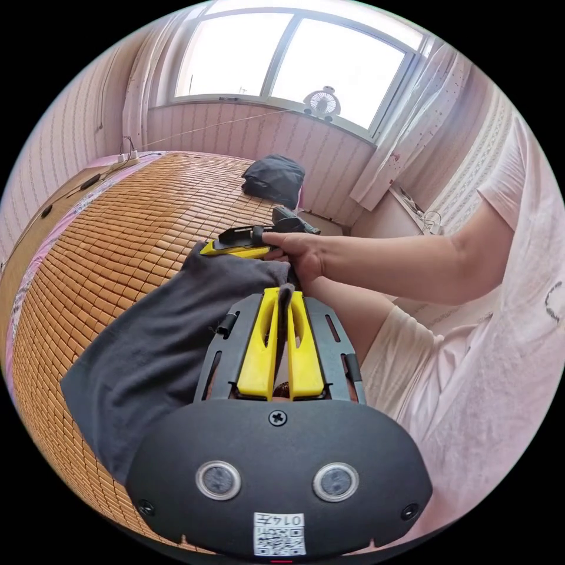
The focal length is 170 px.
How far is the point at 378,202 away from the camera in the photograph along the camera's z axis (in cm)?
125.9

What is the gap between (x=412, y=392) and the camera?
0.167 meters

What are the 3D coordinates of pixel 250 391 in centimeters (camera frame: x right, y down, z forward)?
(-1.4, 4.2, 5.9)

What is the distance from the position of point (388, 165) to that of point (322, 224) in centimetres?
90.5

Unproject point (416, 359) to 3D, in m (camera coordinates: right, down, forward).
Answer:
(0.206, 0.111, 0.196)

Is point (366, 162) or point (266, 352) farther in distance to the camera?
point (366, 162)

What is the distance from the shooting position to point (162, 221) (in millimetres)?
394

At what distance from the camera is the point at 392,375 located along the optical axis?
0.197 metres

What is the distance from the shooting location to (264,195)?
568 millimetres

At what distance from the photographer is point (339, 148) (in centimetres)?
109.5

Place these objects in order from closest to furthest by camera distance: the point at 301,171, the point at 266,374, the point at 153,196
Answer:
1. the point at 266,374
2. the point at 153,196
3. the point at 301,171

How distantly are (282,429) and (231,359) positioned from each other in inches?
1.51

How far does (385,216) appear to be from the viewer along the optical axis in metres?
1.167

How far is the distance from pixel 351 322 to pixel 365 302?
45mm

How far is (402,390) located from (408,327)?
0.347 feet

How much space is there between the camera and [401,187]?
1176mm

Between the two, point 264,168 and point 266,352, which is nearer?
point 266,352

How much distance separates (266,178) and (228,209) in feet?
0.673

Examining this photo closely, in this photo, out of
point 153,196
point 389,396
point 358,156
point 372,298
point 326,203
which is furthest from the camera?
point 326,203

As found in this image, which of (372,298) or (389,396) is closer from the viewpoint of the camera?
(389,396)

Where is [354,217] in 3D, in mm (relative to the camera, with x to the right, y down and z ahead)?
(760, -784, 1644)

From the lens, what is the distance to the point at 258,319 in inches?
3.64

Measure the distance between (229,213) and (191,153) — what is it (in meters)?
0.815
